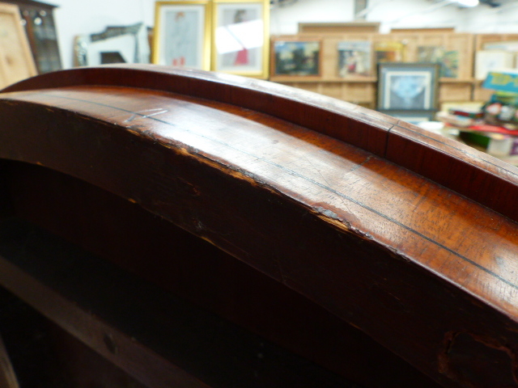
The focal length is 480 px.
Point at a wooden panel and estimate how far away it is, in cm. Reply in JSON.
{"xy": [338, 27], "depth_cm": 424.1}
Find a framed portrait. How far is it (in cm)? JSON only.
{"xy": [408, 86], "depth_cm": 403.7}
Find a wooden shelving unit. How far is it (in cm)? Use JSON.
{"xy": [411, 45], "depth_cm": 424.7}
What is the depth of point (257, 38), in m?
3.51
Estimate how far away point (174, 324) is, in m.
1.60
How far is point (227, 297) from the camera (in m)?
1.60
